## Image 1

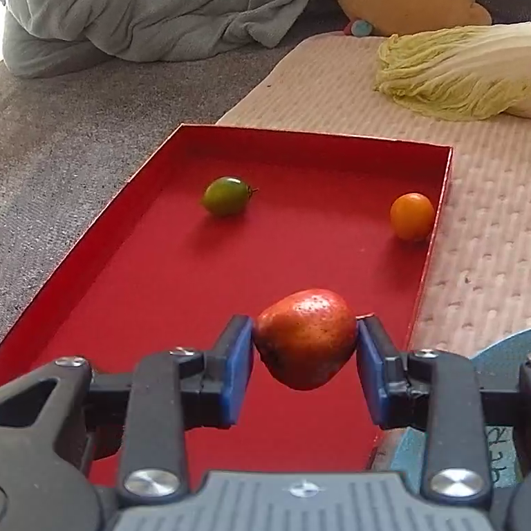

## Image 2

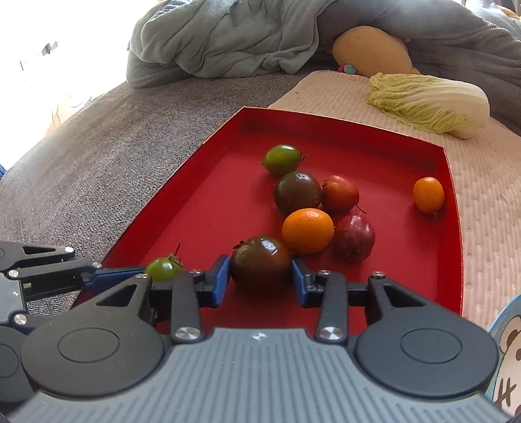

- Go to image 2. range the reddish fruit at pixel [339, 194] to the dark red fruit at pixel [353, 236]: 42 millimetres
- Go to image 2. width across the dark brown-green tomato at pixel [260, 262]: 34 millimetres
